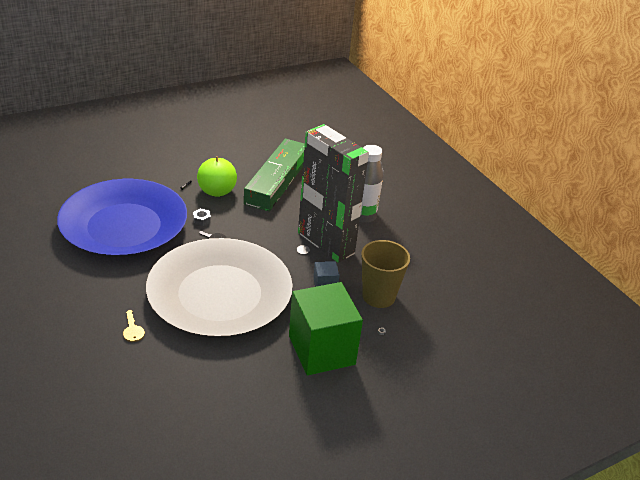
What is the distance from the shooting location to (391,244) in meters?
1.125

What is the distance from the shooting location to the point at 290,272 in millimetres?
1176

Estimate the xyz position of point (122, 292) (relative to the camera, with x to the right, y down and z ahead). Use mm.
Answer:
(-282, 75, 1113)

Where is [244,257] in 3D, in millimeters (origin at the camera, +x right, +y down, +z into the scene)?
(-114, 26, 1177)

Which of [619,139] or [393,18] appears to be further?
[393,18]

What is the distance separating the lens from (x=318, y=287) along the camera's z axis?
1.027 meters

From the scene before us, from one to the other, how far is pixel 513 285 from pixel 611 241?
0.179 metres

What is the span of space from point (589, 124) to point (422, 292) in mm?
371

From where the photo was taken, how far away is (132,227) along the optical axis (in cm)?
122.4

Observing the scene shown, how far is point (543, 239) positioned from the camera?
1.290m

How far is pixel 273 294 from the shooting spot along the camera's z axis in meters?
1.118

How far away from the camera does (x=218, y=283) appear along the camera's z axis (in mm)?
1138

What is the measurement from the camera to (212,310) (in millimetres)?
1093

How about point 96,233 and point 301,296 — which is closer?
point 301,296

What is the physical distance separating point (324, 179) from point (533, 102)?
409 millimetres

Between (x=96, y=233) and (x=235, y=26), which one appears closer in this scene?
(x=96, y=233)

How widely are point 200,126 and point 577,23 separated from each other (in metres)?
0.699
